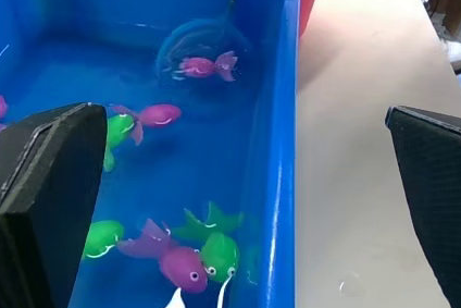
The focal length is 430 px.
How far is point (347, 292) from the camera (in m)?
0.197
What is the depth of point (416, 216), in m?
0.088
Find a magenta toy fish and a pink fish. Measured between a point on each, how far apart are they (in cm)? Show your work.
Magenta toy fish: pixel (178, 261), depth ≈ 17.7 cm
Pink fish: pixel (196, 68), depth ≈ 27.5 cm
Offset across the image ≈ 9.7 cm
Depth offset = 27.5 - 17.7 = 9.8 cm
Distance = √(offset across the image² + depth offset²) = √(9.7² + 9.8²) = 13.8 cm
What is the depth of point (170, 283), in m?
0.180
